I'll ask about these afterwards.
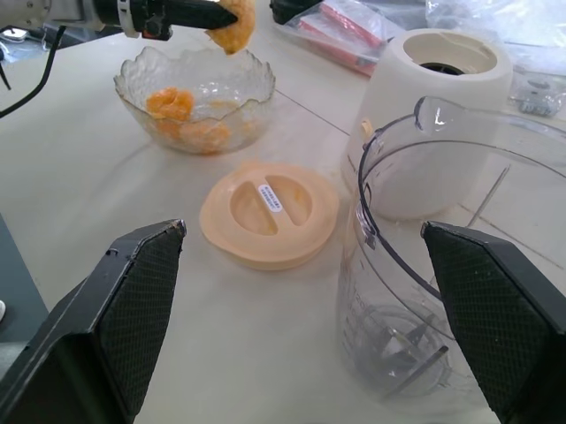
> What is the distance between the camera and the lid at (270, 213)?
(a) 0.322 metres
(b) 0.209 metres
a
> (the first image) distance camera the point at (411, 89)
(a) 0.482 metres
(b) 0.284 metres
b
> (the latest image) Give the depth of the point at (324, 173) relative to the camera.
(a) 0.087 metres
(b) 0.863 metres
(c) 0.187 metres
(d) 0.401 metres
d
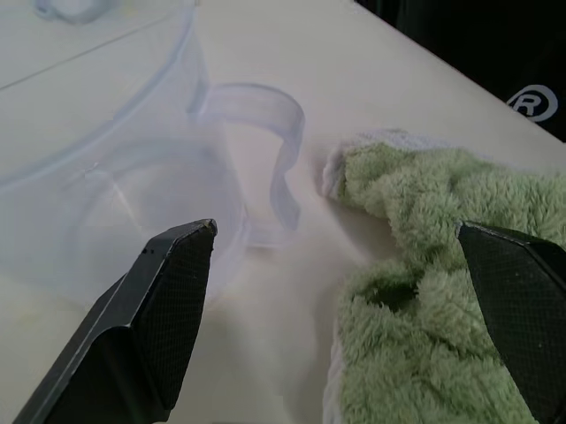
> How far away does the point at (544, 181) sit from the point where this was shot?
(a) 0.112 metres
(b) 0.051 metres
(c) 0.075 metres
a
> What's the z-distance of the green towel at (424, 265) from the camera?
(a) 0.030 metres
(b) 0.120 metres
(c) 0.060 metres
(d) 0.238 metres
b
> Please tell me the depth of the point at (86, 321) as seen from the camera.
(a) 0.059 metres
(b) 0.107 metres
a
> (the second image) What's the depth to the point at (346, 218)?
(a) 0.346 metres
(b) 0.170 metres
b
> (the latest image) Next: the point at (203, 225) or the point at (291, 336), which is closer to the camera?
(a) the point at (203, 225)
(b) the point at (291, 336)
a
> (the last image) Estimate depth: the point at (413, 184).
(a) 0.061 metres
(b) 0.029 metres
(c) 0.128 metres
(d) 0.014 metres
c
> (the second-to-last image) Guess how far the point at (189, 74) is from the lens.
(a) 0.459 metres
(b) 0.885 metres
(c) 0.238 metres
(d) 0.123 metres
a
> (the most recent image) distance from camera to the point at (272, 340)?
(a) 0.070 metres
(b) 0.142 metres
b
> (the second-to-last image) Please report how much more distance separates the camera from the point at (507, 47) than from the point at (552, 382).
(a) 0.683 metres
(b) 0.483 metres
b
